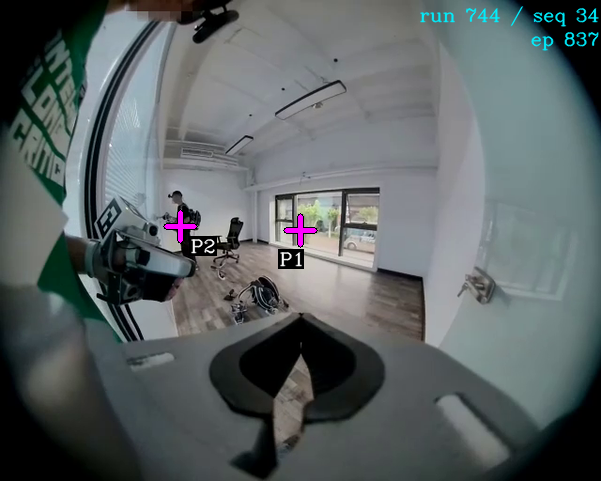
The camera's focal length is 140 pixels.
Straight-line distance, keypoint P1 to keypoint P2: 3.2 m.
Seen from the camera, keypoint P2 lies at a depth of 2.3 m.
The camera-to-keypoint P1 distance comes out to 4.5 m.
